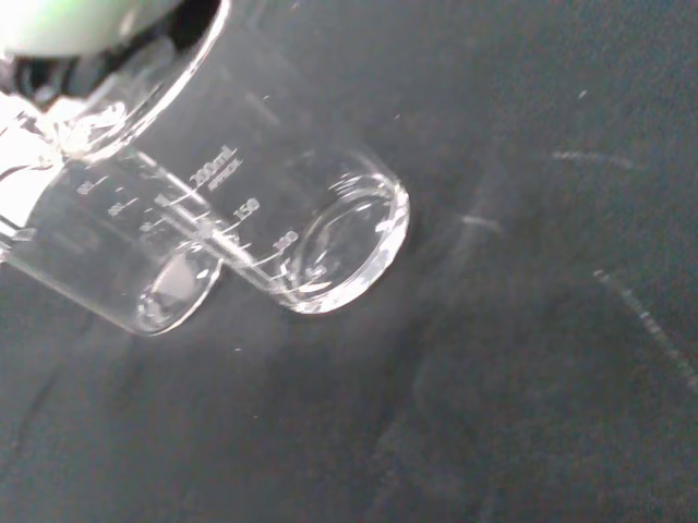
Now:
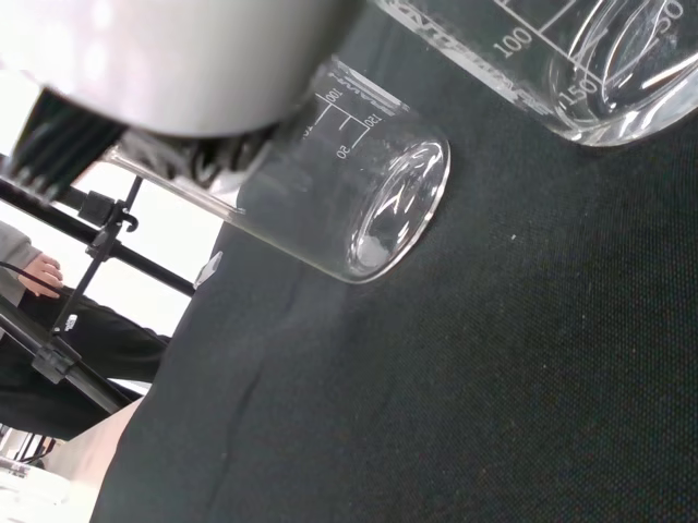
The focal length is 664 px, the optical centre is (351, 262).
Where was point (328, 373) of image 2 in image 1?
[110, 402]
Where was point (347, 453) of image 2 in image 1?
[115, 468]
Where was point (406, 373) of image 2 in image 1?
[162, 421]
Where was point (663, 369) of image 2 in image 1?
[281, 463]
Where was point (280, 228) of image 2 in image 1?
[86, 291]
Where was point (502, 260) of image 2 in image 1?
[231, 363]
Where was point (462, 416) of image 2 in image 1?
[189, 462]
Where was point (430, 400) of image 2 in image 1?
[173, 445]
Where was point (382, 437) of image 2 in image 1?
[140, 463]
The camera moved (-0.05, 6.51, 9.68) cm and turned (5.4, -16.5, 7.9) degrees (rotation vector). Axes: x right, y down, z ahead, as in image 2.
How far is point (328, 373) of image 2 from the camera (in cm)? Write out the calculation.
Same point in image 1: (110, 402)
Lens distortion: small
Without the rotation = (110, 402) rotated by (-5.4, 16.5, -7.9) degrees = (332, 478)
Shift in y = 478 - 373 = 105 px
Pixels from centre = 478 - 262 = 216 px
Depth = (focal length · move down - pixels from centre · move ahead) / shift = (664 · 6.51 - 216 · 9.68) / 105 = (4322.64 - 2090.88) / 105 = 2231.76 / 105 = 21.3 cm
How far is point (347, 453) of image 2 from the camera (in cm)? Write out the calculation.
Same point in image 1: (115, 468)
Lens distortion: small
Without the rotation = (115, 468) rotated by (-5.4, 16.5, -7.9) degrees = (344, 544)
Shift in y = 544 - 453 = 91 px
Pixels from centre = 544 - 262 = 282 px
Depth = (focal length · move down - pixels from centre · move ahead) / shift = (664 · 6.51 - 282 · 9.68) / 91 = (4322.64 - 2729.76) / 91 = 1592.88 / 91 = 17.5 cm
